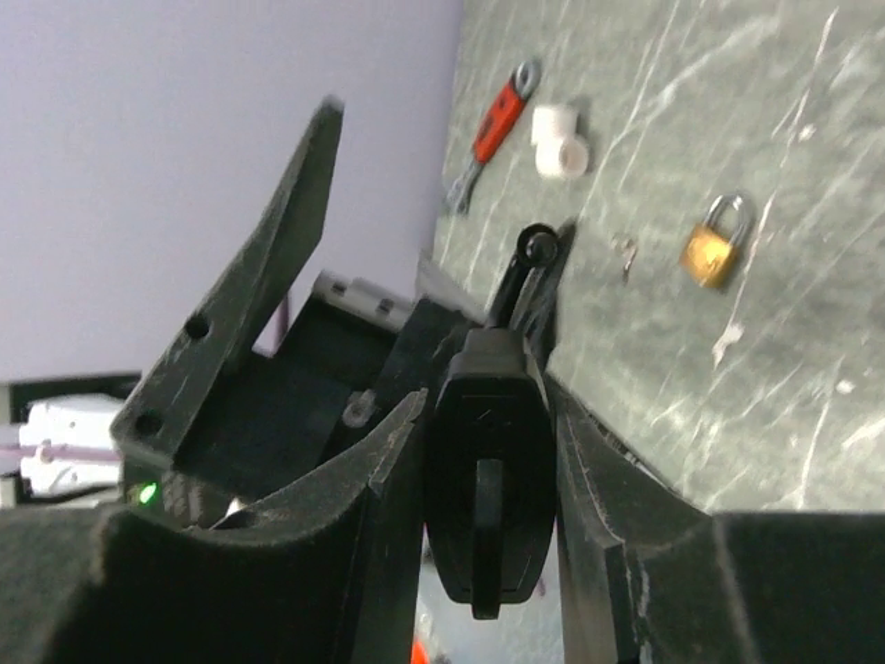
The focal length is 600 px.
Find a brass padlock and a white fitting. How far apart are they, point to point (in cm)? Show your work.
Brass padlock: pixel (708, 256), depth ≈ 38.4 cm
White fitting: pixel (562, 152), depth ≈ 49.2 cm
Gap in the image plane ≈ 13.1 cm
Depth gap = 49.2 − 38.4 = 10.8 cm
Total distance = √(gap in the image plane² + depth gap²) = √(13.1² + 10.8²) = 17.0 cm
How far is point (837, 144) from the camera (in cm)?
31.8
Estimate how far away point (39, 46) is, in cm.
56.7
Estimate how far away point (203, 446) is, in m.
0.196
